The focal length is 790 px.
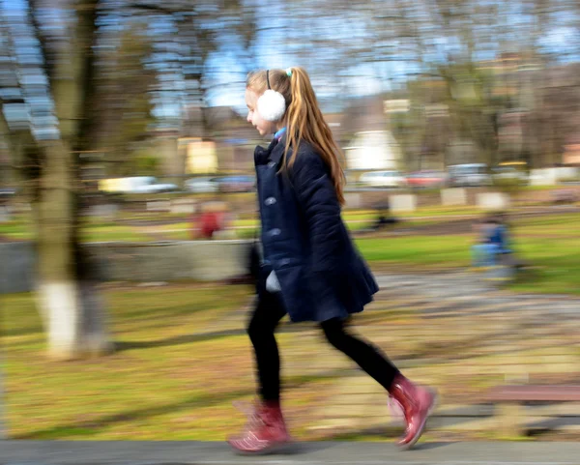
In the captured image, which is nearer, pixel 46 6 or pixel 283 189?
pixel 283 189

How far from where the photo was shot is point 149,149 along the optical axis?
305 inches

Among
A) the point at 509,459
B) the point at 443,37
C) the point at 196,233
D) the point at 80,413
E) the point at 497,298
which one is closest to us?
the point at 509,459

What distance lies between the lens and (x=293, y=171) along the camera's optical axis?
3674 millimetres

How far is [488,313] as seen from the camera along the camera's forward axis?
29.3ft

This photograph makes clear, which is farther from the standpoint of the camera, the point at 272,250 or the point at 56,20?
the point at 56,20

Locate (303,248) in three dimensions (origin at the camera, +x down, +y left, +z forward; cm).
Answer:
(8, -6, 370)

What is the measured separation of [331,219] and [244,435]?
1202mm

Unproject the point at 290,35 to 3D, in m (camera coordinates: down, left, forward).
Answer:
(-2.54, -0.01, 10.16)

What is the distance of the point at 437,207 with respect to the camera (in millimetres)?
37062

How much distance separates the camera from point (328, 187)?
3.65 metres

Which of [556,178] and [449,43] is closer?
[449,43]

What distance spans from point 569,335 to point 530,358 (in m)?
1.18

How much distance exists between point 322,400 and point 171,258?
868 centimetres

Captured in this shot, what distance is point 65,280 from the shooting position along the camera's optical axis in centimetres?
671

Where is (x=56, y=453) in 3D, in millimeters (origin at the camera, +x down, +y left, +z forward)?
(1123, 1184, 4004)

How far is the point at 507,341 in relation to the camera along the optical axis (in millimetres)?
7168

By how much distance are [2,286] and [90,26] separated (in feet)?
25.0

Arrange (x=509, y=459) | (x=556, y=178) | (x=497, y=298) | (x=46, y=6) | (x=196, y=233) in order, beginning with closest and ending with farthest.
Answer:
(x=509, y=459), (x=46, y=6), (x=497, y=298), (x=196, y=233), (x=556, y=178)

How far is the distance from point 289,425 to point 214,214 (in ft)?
37.3

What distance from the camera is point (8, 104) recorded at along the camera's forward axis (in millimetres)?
6637

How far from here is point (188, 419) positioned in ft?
15.9

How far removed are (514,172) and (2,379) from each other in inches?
452
